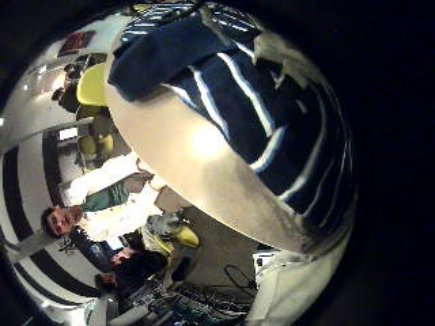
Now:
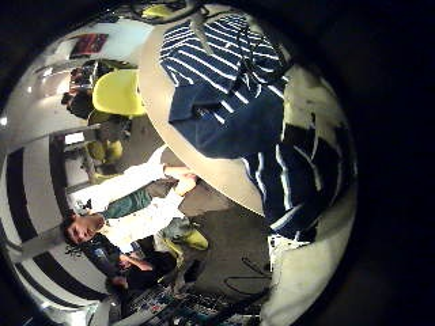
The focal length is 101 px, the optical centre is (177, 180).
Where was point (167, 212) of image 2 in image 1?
[144, 208]
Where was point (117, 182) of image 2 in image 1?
[95, 175]
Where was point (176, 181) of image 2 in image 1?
[151, 175]
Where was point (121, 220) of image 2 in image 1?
[98, 214]
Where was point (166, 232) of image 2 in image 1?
[154, 229]
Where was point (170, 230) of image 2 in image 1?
[158, 226]
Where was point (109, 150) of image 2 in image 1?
[100, 144]
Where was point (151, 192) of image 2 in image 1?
[129, 186]
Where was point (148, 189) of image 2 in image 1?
[126, 183]
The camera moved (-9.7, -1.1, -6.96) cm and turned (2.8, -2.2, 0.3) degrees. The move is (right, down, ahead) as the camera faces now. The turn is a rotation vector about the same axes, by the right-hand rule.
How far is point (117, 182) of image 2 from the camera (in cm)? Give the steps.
Match in image 1: (95, 175)
Lens distortion: too large to triangulate
Depth by eye ≈ 58.1 cm
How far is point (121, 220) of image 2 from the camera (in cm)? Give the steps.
Match in image 1: (98, 214)
Lens distortion: too large to triangulate
Depth by eye ≈ 56.1 cm
